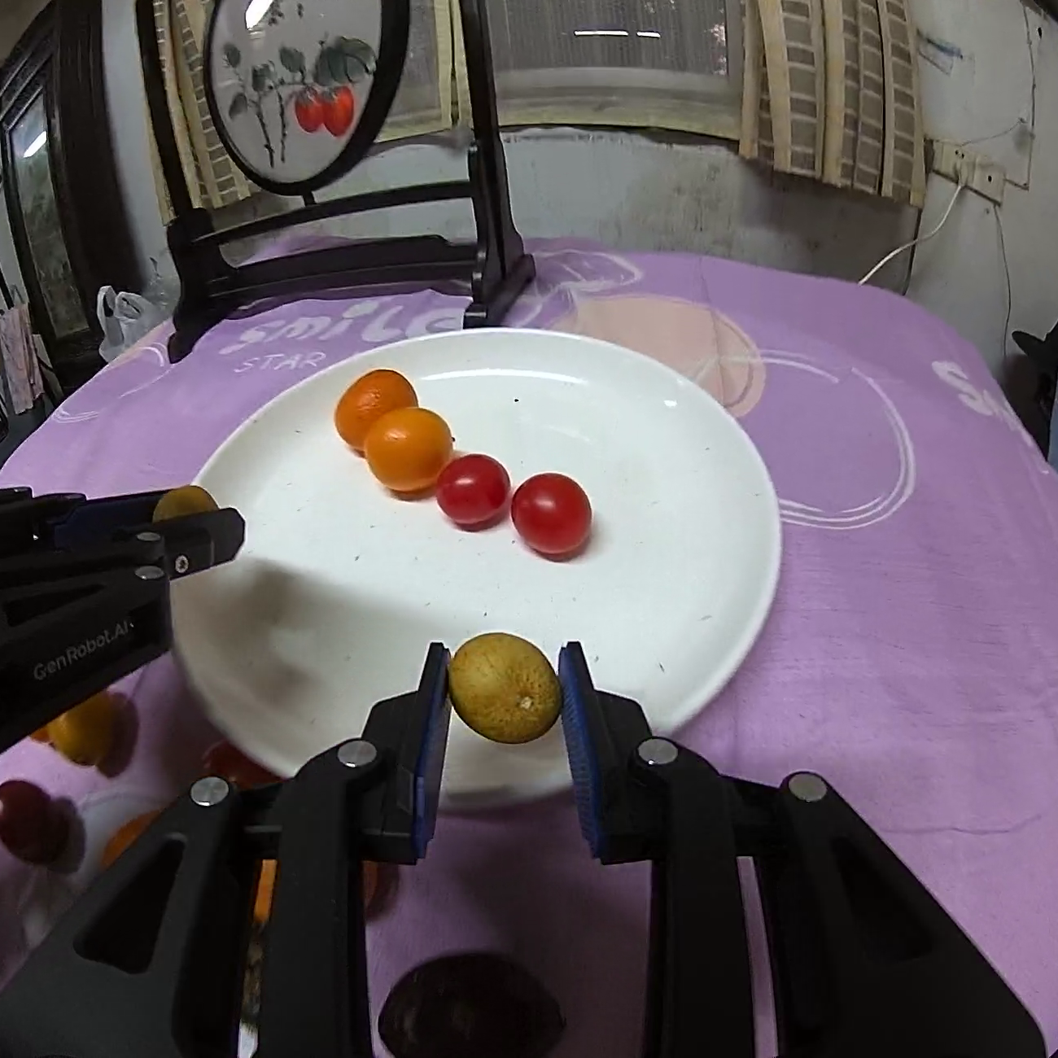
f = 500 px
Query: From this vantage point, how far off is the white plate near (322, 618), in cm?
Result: The white plate near (322, 618) lies at roughly 18.4 cm from the camera.
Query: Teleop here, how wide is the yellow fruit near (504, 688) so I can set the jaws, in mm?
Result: Edge to edge, the yellow fruit near (504, 688) spans 23 mm.
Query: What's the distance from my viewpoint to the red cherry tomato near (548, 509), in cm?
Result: The range from the camera to the red cherry tomato near (548, 509) is 18.3 cm.
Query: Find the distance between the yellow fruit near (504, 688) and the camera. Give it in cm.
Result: The yellow fruit near (504, 688) sits 9.7 cm from the camera.
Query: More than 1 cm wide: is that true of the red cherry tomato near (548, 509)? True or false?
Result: True
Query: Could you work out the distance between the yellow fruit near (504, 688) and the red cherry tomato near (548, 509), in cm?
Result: The distance from the yellow fruit near (504, 688) to the red cherry tomato near (548, 509) is 9.6 cm.
